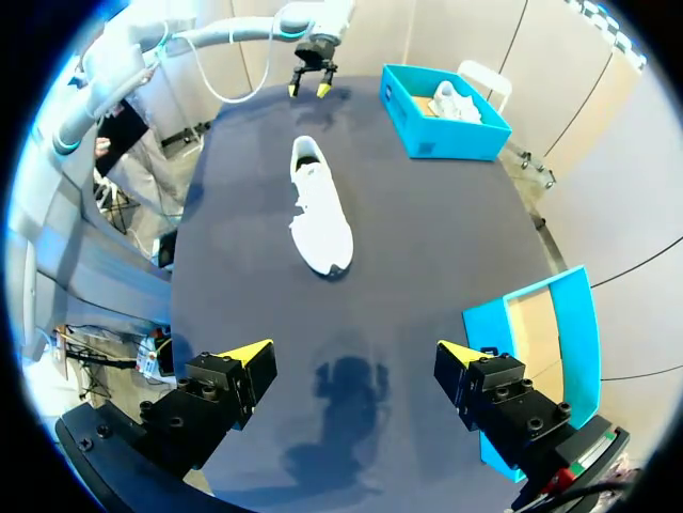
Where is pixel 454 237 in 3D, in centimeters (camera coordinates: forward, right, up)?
(47.0, 21.9, 5.6)

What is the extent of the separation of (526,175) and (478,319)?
2.153 m

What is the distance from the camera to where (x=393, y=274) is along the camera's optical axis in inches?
17.23

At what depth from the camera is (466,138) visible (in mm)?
479

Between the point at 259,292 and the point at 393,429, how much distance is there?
14.65 inches

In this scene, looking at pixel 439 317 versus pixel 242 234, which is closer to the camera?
pixel 439 317

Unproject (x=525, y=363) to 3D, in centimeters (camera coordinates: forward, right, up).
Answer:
(37.0, 38.9, -23.3)

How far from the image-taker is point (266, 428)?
32.2 cm

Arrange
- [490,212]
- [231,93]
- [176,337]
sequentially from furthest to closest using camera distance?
[231,93], [490,212], [176,337]

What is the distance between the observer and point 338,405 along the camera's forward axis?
0.349 m

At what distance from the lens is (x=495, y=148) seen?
512mm

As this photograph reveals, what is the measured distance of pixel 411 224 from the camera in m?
0.476

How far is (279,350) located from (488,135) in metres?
0.721

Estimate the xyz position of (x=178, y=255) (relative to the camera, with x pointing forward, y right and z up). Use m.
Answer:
(0.433, -0.444, 0.017)

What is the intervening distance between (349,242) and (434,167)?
34.6 centimetres

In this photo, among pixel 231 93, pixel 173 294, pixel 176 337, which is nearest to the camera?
pixel 176 337

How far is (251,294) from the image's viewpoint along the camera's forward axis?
1.353ft

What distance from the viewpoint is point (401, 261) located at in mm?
447

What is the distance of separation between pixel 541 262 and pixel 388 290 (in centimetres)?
44.8

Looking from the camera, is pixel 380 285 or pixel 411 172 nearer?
pixel 380 285

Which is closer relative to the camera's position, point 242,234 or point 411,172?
point 242,234

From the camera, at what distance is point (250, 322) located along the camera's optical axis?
39.4 centimetres

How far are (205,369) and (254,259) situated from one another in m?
0.412
